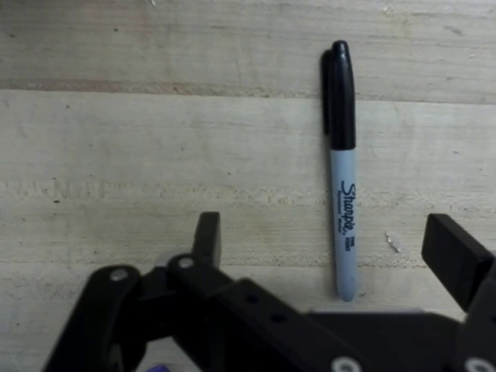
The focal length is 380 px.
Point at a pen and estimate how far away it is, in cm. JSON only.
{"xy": [338, 94], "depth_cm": 17.9}
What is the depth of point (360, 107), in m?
0.191
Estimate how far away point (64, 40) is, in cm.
17.8
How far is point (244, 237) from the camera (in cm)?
20.7
